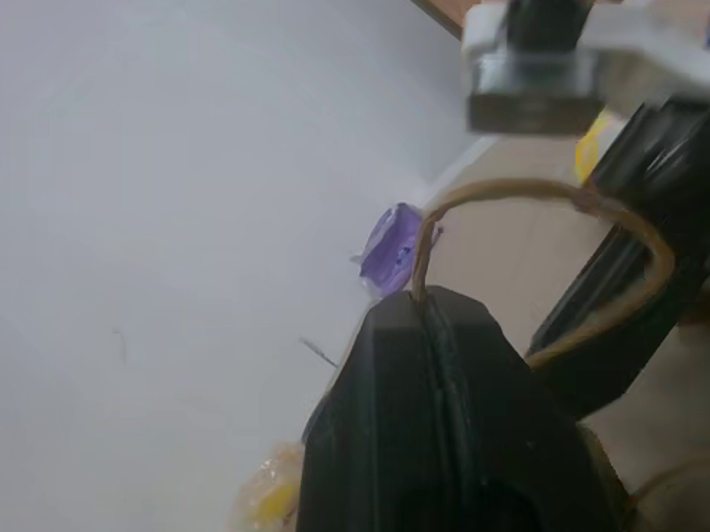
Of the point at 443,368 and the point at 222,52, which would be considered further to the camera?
the point at 222,52

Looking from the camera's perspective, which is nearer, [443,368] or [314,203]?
[443,368]

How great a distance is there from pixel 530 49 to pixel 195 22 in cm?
88.4

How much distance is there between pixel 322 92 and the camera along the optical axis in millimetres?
963

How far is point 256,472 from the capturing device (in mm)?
664

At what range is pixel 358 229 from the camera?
0.881 meters

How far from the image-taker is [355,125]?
96.6 cm

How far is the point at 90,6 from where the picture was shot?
33.21 inches

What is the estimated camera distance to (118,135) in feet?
2.608

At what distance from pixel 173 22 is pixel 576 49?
2.891ft

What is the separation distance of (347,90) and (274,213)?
298 millimetres

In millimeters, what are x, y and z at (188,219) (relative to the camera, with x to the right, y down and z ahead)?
(-228, -64, 783)

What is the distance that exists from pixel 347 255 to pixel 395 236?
12.4 centimetres

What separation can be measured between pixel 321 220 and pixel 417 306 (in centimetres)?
78.0

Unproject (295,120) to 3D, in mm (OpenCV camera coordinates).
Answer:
(-94, -233, 913)

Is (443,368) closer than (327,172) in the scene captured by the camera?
Yes

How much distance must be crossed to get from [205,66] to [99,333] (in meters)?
0.449

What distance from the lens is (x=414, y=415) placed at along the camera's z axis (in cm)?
6.1

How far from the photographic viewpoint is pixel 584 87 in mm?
147

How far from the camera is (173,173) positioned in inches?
31.55

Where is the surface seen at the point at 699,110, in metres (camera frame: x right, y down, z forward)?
(0.084, -0.038, 0.135)
